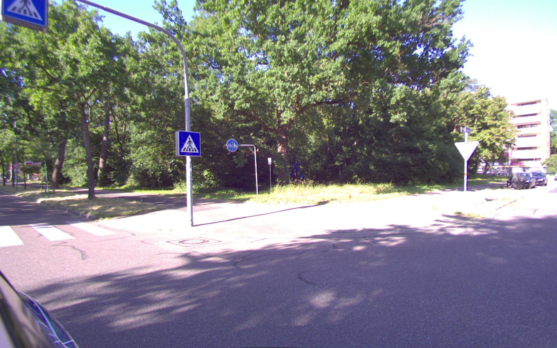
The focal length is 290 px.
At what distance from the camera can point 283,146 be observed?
2370 centimetres

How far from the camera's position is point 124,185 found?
3463 cm

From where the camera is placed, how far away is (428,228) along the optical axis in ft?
27.7

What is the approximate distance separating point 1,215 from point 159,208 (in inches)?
264

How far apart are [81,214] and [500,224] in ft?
50.8

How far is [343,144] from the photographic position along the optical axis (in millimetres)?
41225

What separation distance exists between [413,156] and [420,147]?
104cm

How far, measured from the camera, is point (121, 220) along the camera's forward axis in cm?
1085

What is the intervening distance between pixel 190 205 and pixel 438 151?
22.9 m

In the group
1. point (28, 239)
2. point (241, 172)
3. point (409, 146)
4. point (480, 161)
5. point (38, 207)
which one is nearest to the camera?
point (28, 239)

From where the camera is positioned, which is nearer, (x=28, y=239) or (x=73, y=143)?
(x=28, y=239)

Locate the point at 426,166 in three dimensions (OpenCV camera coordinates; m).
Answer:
(14.03, -0.54, 26.60)

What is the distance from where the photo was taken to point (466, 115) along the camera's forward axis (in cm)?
3828

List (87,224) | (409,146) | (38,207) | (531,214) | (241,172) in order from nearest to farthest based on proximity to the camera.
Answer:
(87,224), (531,214), (38,207), (241,172), (409,146)

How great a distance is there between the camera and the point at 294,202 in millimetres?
13854

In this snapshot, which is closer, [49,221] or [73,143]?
[49,221]

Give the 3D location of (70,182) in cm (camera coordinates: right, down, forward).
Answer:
(-3470, 163, 4928)

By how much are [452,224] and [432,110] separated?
1177 cm

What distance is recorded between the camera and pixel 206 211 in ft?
40.3

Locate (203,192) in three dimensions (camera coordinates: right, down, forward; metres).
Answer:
(-5.38, 1.47, 22.04)

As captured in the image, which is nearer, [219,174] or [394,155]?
[219,174]

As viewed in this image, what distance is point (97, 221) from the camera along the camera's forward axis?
10833 millimetres

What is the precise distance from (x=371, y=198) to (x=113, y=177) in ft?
104
